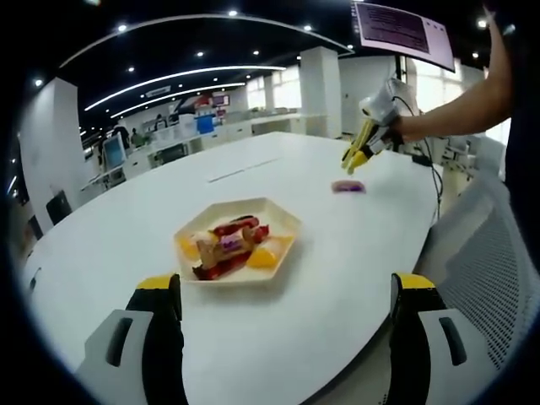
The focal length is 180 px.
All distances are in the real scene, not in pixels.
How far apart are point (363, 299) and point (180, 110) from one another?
7184 mm

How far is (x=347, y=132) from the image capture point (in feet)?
15.724

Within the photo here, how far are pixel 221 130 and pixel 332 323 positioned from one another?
8.619ft

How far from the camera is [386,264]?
0.728 ft

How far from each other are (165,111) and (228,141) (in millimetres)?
5129

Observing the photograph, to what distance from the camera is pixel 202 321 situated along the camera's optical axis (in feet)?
0.552

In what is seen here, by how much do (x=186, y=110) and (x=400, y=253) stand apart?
707.8 cm

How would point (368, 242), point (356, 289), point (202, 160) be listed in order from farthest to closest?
point (202, 160) → point (368, 242) → point (356, 289)

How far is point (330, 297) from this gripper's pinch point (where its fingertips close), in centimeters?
11.7

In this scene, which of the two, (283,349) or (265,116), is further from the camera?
(265,116)

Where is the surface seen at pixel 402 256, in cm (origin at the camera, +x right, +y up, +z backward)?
(19.5, -8.8, -22.8)

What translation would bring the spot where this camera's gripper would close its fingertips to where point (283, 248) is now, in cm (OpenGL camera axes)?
(0.5, -1.7, -12.3)

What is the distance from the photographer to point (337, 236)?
29.2 cm

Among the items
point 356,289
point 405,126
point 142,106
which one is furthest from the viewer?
point 142,106

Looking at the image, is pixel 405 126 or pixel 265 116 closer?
pixel 405 126

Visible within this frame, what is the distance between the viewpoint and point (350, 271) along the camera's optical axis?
0.737ft

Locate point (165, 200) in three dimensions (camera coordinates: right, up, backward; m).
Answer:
(-0.365, 0.003, -0.478)

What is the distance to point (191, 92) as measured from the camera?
5177mm

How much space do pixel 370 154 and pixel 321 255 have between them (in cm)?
25.2

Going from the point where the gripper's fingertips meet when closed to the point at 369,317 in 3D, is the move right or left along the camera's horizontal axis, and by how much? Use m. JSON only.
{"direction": "right", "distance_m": 0.107}

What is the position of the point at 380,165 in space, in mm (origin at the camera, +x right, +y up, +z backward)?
(365, 130, -574)

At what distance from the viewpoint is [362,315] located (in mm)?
163

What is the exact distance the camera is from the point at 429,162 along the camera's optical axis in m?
0.541

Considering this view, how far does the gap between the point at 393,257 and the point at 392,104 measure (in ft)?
1.035

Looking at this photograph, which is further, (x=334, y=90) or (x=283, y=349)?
(x=334, y=90)

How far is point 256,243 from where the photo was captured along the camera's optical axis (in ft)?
0.890

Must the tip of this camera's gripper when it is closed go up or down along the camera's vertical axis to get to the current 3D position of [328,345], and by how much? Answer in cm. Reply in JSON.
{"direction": "down", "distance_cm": 10.3}
